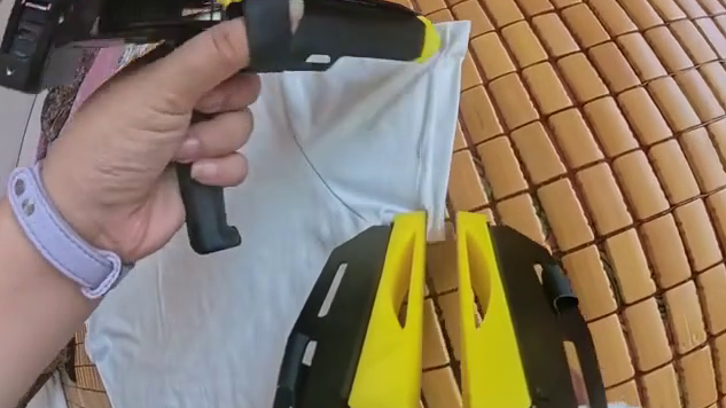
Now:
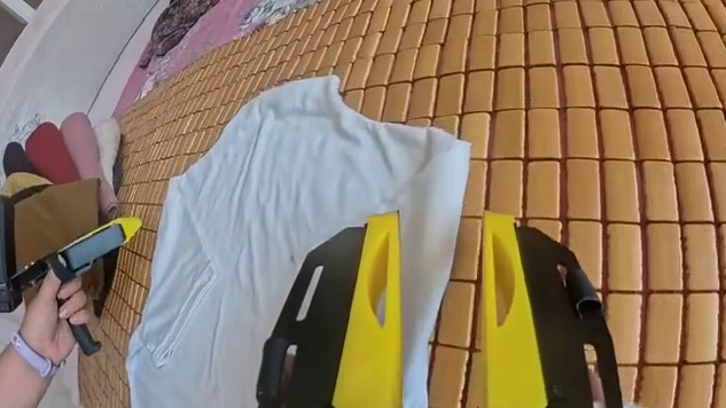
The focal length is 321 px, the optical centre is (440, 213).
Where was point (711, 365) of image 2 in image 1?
[515, 74]
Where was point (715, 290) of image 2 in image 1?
[493, 31]
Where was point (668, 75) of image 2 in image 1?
out of view
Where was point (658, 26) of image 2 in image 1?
out of view
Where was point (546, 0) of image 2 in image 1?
out of view
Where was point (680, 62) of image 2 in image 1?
out of view
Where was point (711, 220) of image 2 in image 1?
out of view
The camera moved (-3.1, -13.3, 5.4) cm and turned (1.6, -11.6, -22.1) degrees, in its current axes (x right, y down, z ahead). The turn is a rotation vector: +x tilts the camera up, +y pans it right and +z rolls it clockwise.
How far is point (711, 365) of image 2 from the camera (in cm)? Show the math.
In image 1: (515, 74)
Lens distortion: too large to triangulate
Depth by eye ≈ 12.4 cm
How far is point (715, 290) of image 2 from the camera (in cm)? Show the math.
In image 1: (493, 31)
Lens distortion: too large to triangulate
Depth by eye ≈ 13.6 cm
